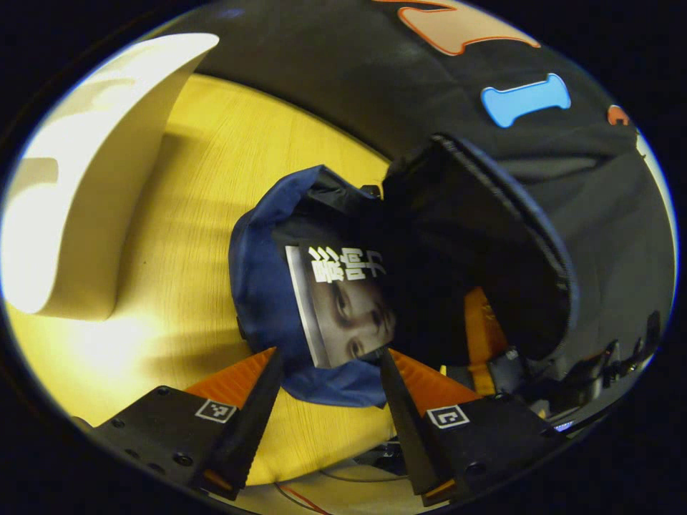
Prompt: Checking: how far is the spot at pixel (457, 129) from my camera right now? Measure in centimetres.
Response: 30 cm

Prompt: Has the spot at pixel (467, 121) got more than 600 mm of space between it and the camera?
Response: No

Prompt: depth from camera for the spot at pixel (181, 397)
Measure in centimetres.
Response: 6 cm

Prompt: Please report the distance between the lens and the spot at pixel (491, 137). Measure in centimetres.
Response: 28 cm

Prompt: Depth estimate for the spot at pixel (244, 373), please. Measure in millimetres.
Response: 103 mm

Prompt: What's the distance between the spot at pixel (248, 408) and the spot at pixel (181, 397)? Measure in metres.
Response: 0.03 m

